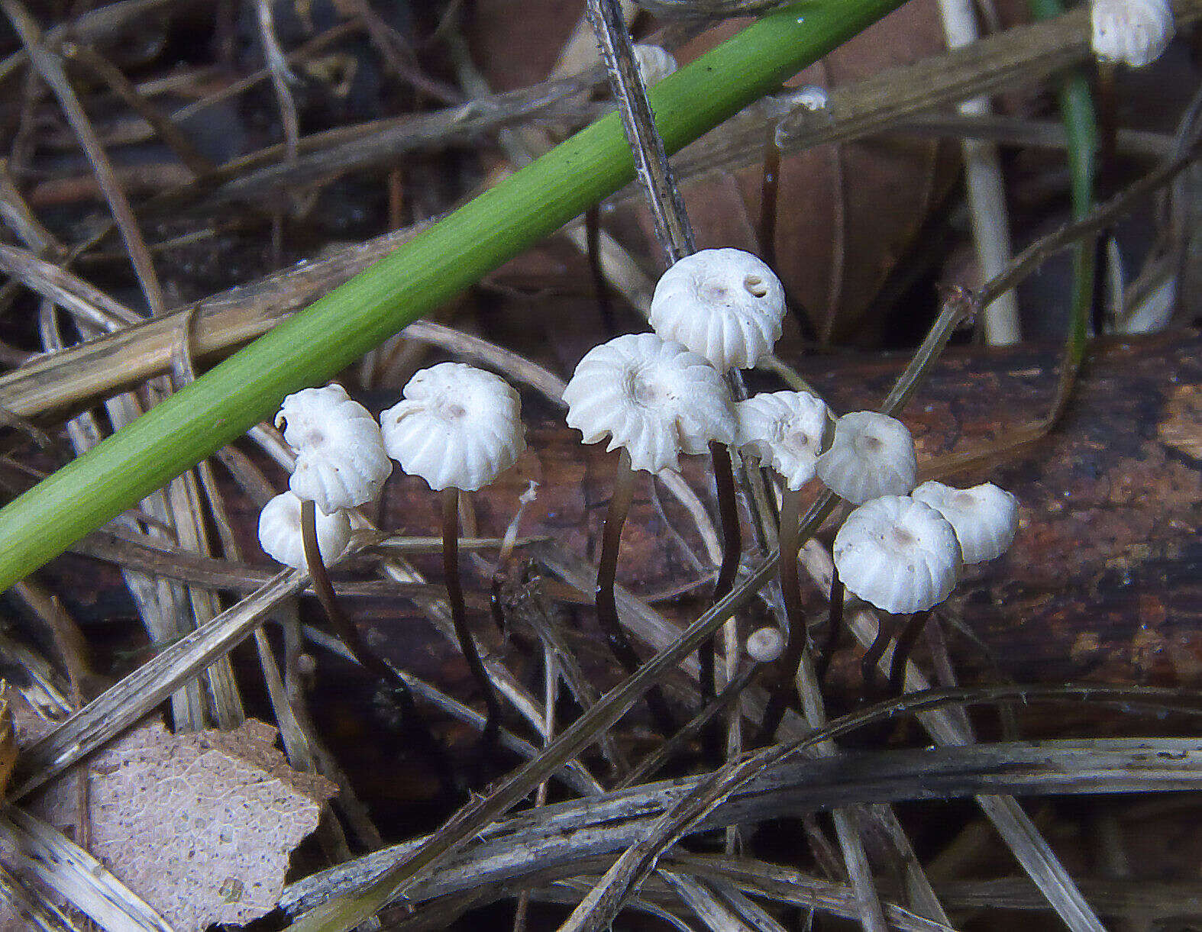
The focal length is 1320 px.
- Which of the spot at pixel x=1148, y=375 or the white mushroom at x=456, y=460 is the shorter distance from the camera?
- the white mushroom at x=456, y=460
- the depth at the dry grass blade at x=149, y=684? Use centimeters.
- 7.5 cm
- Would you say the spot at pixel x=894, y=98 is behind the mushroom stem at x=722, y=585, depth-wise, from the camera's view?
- yes
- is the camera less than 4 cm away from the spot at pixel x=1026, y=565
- no
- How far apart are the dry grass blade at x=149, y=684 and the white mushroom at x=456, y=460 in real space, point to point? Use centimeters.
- 2.6 cm
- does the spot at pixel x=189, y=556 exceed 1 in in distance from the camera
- yes
